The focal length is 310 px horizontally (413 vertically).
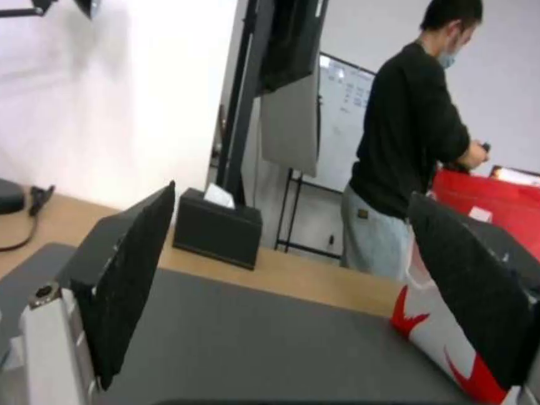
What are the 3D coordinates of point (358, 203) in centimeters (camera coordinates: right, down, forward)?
(42.9, 0.5, 147.5)

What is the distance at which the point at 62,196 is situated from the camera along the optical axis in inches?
29.59

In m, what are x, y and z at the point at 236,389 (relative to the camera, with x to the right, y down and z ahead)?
(-0.043, 0.179, 0.383)

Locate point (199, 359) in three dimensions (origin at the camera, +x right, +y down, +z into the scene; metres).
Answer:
(-0.097, 0.162, 0.414)

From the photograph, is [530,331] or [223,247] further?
[223,247]

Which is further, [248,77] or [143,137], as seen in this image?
[248,77]

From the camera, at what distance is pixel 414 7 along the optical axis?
2.884m

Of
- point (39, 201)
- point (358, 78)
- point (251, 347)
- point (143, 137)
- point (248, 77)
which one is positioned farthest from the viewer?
point (358, 78)

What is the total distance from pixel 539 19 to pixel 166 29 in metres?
4.060

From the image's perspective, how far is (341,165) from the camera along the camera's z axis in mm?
2985

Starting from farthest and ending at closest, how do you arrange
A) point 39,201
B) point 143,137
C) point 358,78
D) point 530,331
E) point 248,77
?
point 358,78 > point 248,77 > point 143,137 > point 39,201 > point 530,331

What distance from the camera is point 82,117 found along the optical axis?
72.8 centimetres

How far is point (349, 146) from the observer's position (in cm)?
297.0

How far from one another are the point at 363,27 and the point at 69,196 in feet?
9.100

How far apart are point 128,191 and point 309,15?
1.996ft

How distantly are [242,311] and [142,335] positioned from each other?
18.7cm

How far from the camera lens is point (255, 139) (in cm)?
289.4

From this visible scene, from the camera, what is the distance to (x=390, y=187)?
4.600 ft

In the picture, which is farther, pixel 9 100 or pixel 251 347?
pixel 9 100

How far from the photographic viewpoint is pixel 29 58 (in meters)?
0.690

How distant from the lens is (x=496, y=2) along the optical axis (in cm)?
306.1

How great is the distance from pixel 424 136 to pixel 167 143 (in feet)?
3.549

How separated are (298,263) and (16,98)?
2.532 ft
